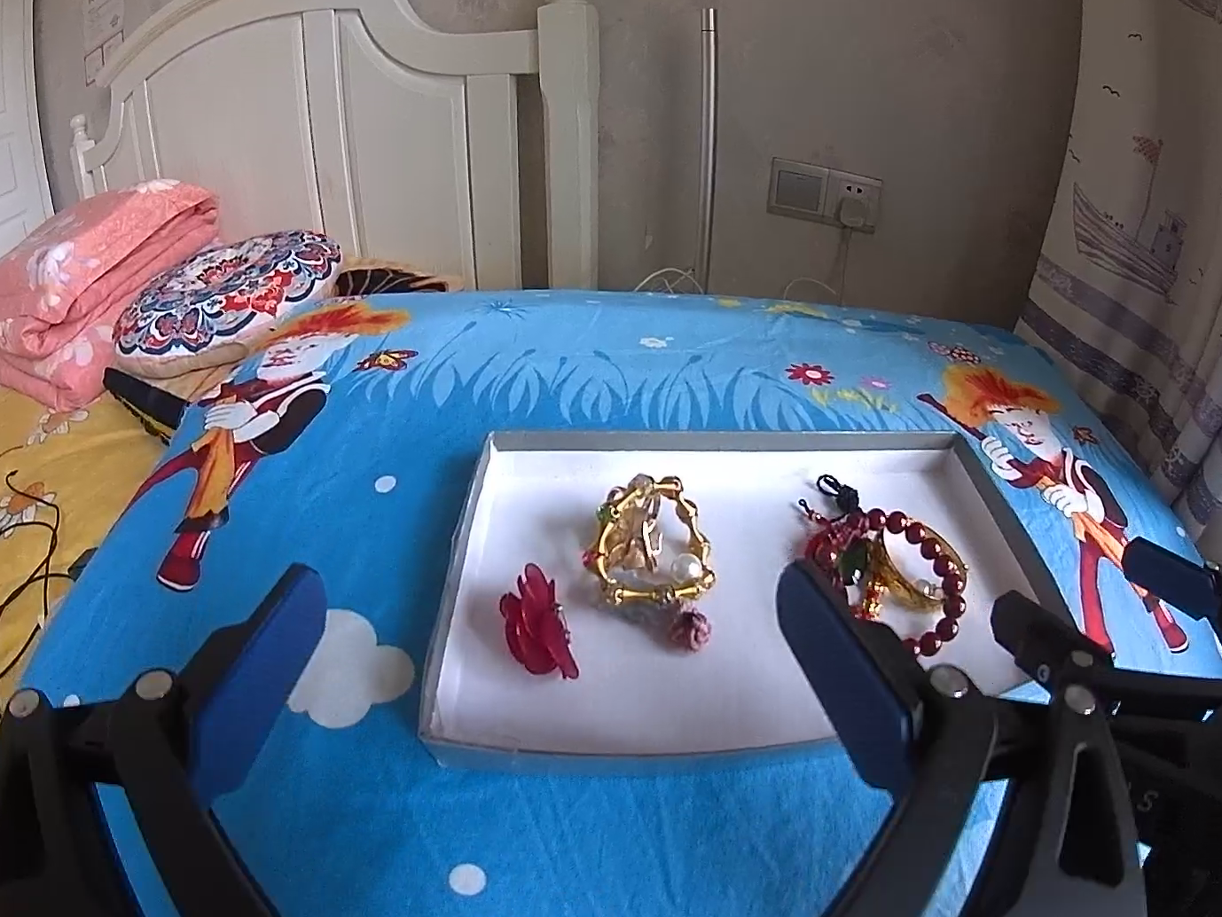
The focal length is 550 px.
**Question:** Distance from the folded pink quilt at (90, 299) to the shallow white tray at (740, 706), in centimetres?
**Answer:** around 109 cm

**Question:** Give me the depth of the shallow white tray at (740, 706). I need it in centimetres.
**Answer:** around 19 cm

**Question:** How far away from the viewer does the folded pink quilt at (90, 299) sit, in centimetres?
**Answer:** around 71 cm

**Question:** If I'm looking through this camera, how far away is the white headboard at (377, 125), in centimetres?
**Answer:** around 80 cm

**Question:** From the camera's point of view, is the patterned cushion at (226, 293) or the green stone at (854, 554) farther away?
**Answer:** the patterned cushion

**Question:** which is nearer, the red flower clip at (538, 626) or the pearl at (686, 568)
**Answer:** the red flower clip

